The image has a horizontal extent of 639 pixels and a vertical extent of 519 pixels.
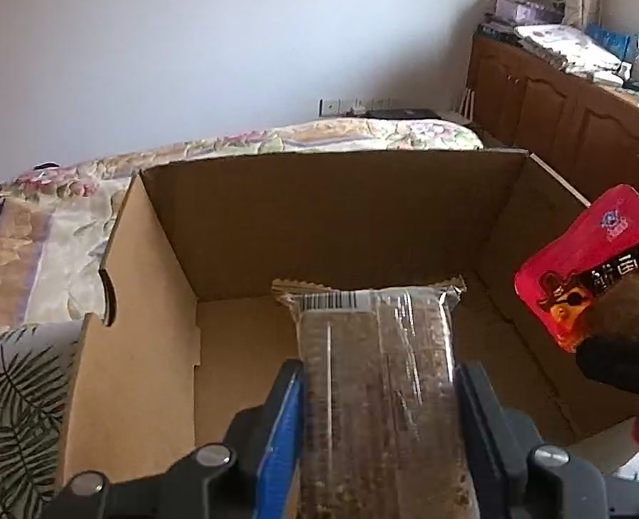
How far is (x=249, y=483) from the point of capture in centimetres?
7.2

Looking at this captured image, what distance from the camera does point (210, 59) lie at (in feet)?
5.67

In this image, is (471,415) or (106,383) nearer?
(471,415)

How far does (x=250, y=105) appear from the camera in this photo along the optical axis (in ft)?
6.28

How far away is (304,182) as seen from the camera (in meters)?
0.31

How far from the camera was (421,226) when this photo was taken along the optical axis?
1.136ft

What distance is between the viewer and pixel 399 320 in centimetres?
12.2

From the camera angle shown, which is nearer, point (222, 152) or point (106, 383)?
point (106, 383)

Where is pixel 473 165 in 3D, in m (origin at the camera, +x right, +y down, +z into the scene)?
(0.118, -0.074, 0.320)

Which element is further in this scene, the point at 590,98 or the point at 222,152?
the point at 590,98

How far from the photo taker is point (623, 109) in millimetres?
1138

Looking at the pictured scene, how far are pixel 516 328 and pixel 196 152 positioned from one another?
3.319ft

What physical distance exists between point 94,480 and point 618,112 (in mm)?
1604

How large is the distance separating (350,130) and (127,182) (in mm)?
644

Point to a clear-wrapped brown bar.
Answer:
(381,356)

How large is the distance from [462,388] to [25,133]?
220.6 cm

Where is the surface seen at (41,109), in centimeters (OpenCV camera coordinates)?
(-129.7, -66.4, 161.8)

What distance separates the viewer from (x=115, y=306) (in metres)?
0.20
